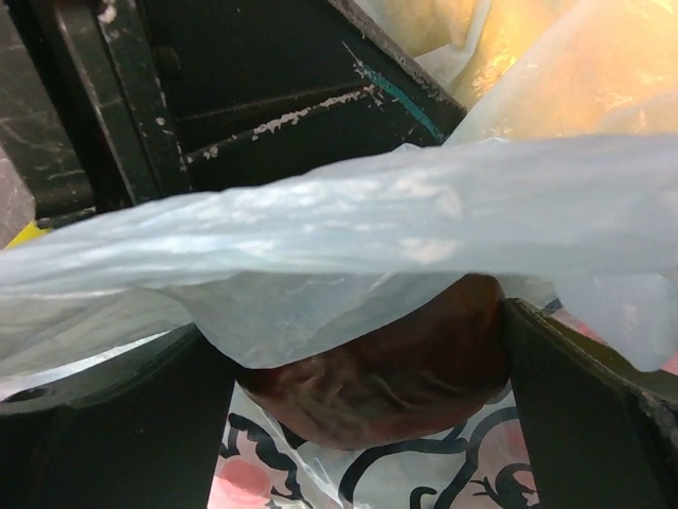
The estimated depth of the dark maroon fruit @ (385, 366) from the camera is 0.114 meters.
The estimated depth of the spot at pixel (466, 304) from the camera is 0.122 meters.
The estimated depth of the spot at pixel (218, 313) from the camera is 0.100 meters.
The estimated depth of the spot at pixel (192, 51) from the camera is 0.086 meters.
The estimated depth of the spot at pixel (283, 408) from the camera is 0.120 meters.
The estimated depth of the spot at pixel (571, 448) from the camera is 0.092 meters.
